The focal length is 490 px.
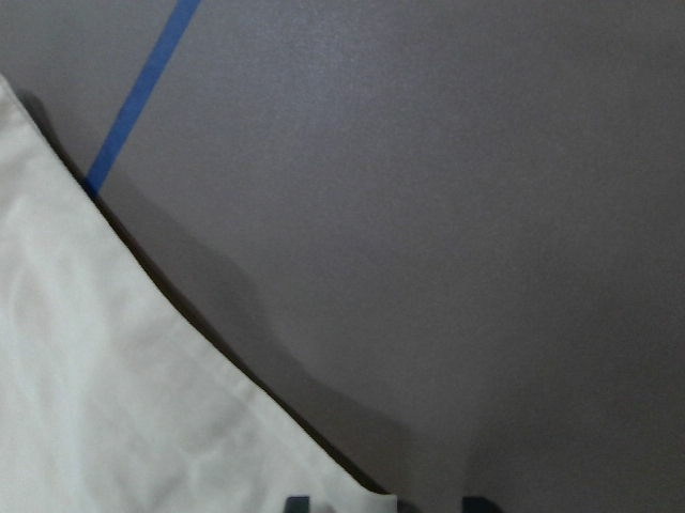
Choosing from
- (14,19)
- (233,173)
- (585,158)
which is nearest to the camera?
(585,158)

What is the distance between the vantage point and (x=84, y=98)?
0.718 ft

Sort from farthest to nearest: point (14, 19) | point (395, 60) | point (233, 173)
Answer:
point (14, 19)
point (233, 173)
point (395, 60)

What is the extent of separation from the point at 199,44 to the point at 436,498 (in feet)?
0.614

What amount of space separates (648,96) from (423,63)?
67 mm

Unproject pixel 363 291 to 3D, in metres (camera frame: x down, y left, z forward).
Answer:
(0.012, -0.007, 0.167)

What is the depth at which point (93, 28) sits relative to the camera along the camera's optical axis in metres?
0.219

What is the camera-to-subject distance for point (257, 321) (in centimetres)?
18.1

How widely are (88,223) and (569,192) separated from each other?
17.8 cm

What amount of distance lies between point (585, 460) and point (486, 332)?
4.4 centimetres

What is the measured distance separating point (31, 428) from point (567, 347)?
21.1 cm

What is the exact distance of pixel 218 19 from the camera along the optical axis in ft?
0.637

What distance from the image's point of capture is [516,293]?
15.0cm

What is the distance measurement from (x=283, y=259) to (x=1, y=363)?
0.141 metres

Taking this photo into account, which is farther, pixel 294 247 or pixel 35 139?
pixel 35 139

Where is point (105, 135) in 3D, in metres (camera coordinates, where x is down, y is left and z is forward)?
(-0.052, 0.103, 0.213)

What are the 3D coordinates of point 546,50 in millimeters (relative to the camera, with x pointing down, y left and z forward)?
(-62, -61, 150)

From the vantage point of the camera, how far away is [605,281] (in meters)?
0.141

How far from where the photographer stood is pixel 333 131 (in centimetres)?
17.4

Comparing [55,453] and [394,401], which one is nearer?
[394,401]

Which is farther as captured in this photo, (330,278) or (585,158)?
(330,278)

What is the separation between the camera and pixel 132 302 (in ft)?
0.624

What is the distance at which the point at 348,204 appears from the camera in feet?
0.560
